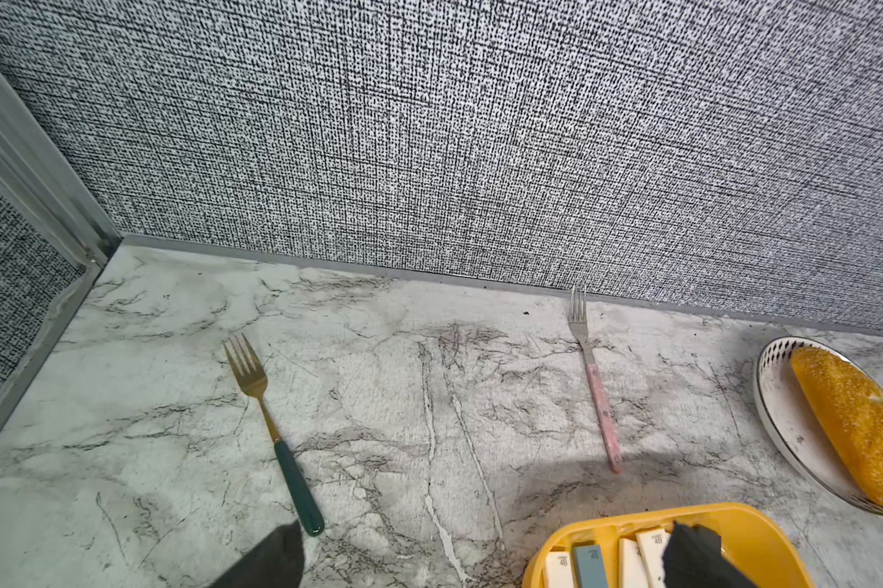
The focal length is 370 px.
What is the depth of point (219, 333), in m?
0.369
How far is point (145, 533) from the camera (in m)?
0.281
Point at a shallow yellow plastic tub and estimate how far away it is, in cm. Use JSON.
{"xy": [756, 545], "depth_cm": 32.7}
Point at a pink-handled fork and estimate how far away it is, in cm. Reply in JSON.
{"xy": [575, 313], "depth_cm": 47.0}
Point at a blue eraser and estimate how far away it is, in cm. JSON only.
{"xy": [586, 554], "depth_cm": 31.5}
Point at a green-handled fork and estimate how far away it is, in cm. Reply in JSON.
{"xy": [248, 370], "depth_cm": 35.3}
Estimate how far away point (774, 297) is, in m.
0.545
